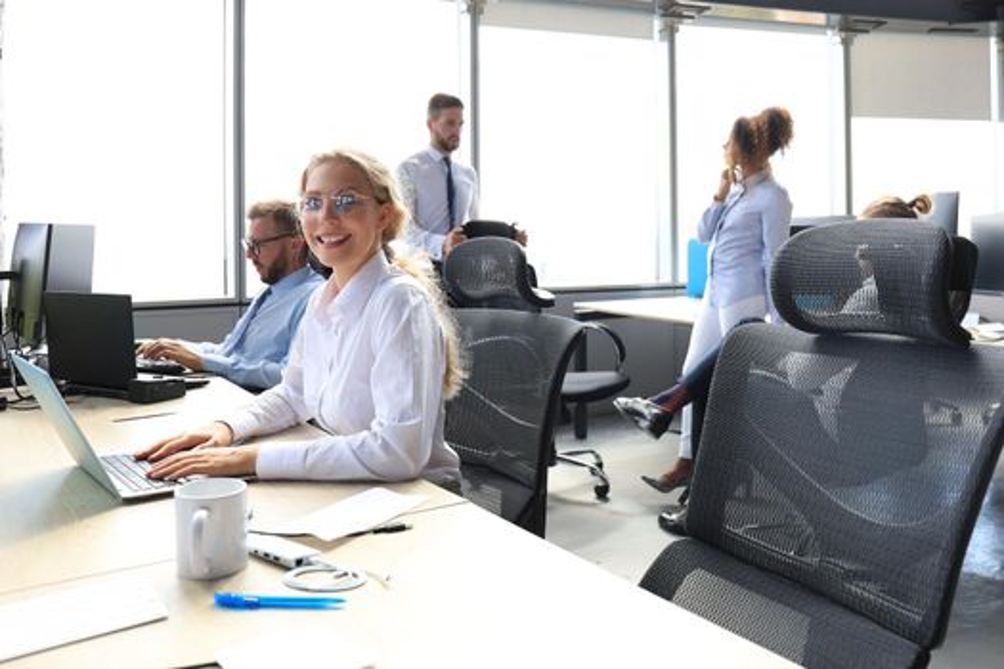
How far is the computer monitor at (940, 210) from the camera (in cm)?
412.9
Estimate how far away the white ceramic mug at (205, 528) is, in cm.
107.1
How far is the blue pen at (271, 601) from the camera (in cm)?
99.4
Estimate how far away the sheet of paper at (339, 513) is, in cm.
128.8
